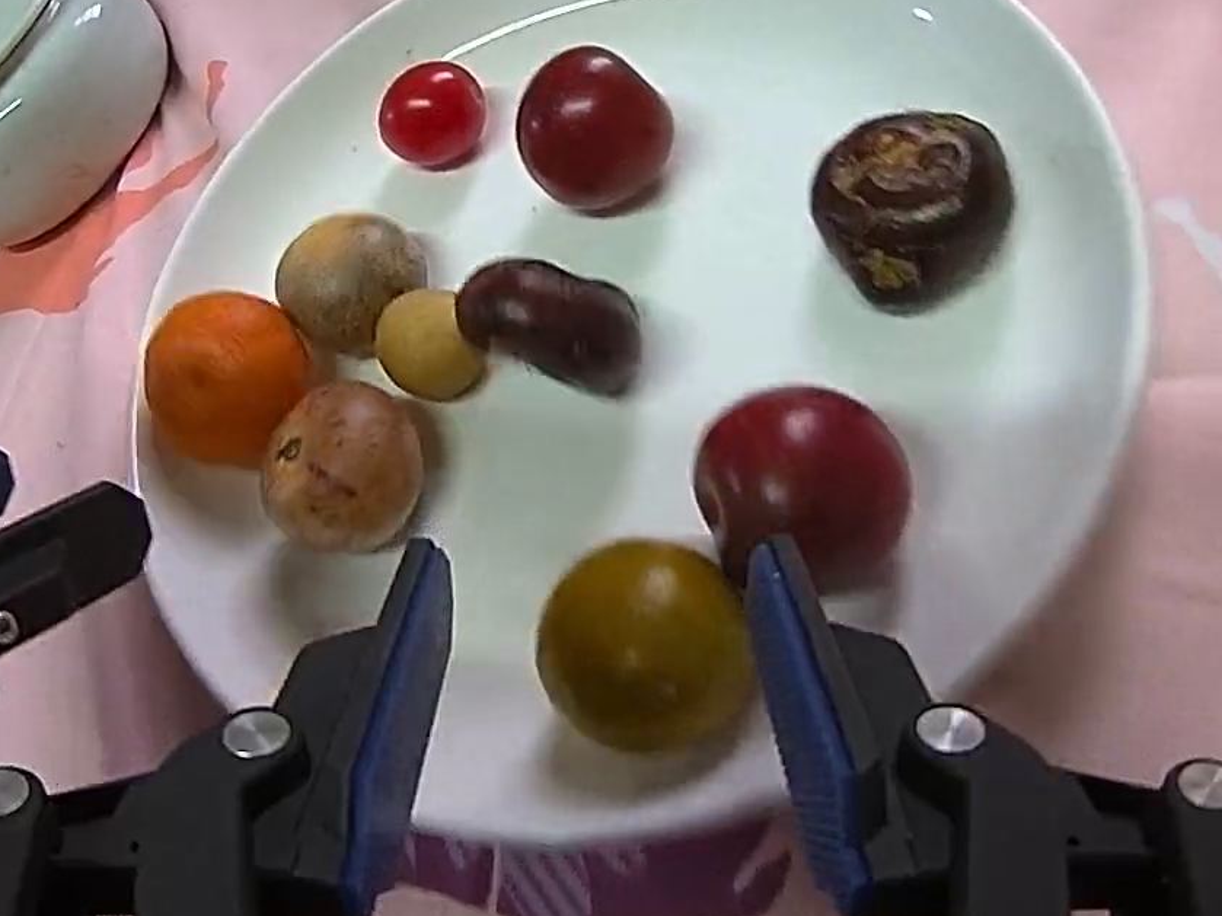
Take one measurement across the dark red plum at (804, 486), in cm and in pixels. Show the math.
True span ≈ 3.9 cm
Edges: (694, 477), (912, 495)
Apparent span = sqrt((912 - 694)^2 + (495 - 477)^2) = 219 px
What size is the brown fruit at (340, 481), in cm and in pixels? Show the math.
True span ≈ 3.9 cm
Edges: (317, 551), (372, 386)
Apparent span = sqrt((372 - 317)^2 + (551 - 386)^2) = 174 px
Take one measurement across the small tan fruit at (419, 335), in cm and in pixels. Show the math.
True span ≈ 2.8 cm
Edges: (399, 298), (456, 401)
Apparent span = sqrt((456 - 399)^2 + (401 - 298)^2) = 118 px
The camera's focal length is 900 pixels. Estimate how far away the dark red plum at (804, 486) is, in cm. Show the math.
Distance from the camera = focal length * true span / apparent span = 900 * 3.9 / 219 = 16.0 cm
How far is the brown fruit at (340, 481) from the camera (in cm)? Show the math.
Distance from the camera = focal length * true span / apparent span = 900 * 3.9 / 174 = 20.2 cm
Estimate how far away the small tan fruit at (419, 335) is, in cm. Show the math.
Distance from the camera = focal length * true span / apparent span = 900 * 2.8 / 118 = 21.4 cm
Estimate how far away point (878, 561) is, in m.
0.153
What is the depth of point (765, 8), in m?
0.244
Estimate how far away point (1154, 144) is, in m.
0.195
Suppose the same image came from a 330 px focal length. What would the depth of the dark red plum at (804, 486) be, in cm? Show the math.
Distance from the camera = focal length * true span / apparent span = 330 * 3.9 / 219 = 5.9 cm
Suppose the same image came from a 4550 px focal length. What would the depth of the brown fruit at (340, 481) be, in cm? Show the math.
Distance from the camera = focal length * true span / apparent span = 4550 * 3.9 / 174 = 102.0 cm
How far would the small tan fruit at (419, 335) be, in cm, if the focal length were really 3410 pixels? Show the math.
Distance from the camera = focal length * true span / apparent span = 3410 * 2.8 / 118 = 80.9 cm
